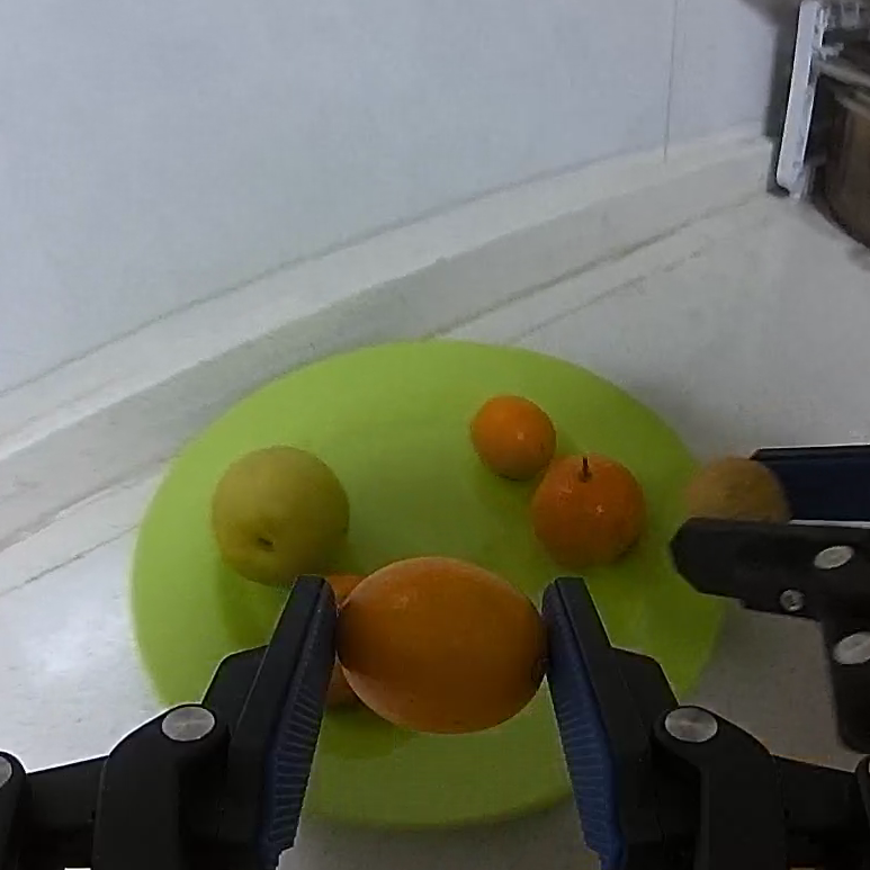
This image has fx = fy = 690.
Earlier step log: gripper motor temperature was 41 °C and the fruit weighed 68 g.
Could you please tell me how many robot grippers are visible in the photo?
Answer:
There are two robot grippers visible.
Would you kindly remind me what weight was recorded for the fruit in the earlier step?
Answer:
The recorded weight of the fruit was 68 g.
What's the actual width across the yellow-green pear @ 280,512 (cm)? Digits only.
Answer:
4.9
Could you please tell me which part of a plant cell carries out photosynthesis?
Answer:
Photosynthesis takes place in the chloroplasts of a plant cell.
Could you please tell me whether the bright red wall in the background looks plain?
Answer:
The wall in the background is actually whitish rather than bright red, and it does look mostly plain.
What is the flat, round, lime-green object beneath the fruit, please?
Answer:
A green plate
